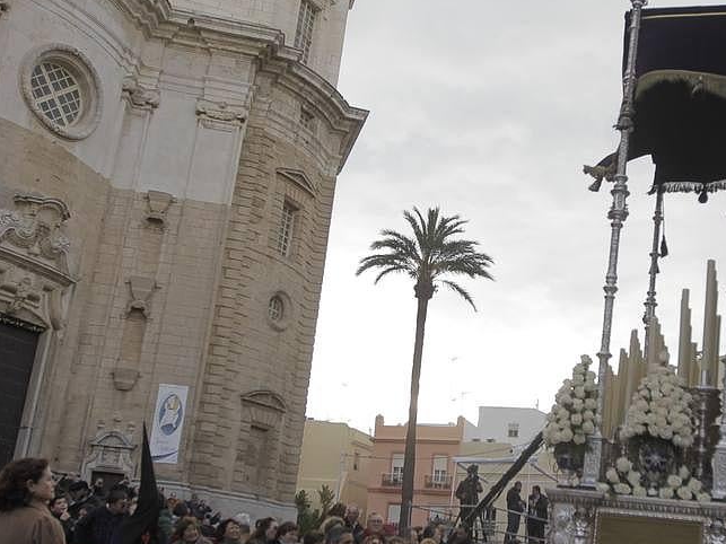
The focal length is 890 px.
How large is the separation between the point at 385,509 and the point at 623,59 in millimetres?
58739

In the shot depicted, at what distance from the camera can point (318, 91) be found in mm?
28453

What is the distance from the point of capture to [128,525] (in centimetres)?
881

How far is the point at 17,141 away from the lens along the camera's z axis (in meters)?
22.0

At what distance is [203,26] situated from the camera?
26.1 meters

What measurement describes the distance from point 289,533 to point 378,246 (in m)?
22.3

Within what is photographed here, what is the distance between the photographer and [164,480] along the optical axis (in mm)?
23007

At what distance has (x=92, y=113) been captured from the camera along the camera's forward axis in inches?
944

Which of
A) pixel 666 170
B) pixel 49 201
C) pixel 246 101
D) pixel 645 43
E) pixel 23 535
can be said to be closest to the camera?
pixel 23 535

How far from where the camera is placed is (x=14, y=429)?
2205 cm

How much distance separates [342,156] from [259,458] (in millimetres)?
10820

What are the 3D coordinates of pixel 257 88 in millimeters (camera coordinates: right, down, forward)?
(-2938, -5324, 27116)

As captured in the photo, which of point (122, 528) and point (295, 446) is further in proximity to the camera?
point (295, 446)

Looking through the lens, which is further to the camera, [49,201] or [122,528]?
[49,201]

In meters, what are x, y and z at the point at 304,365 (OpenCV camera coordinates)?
(-1.74, 2.93, 28.14)

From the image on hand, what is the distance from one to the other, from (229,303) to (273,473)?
521 centimetres

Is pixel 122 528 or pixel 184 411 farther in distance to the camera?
pixel 184 411

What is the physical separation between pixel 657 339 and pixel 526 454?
173 inches

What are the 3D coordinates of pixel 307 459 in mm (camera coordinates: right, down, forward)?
(-3901, 13884, 66086)

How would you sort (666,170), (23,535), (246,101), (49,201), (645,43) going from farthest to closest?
(246,101) > (49,201) > (666,170) > (645,43) > (23,535)

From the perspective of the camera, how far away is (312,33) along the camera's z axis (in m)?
30.6

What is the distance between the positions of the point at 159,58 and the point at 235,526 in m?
17.1

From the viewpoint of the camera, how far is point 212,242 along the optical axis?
24.9 m
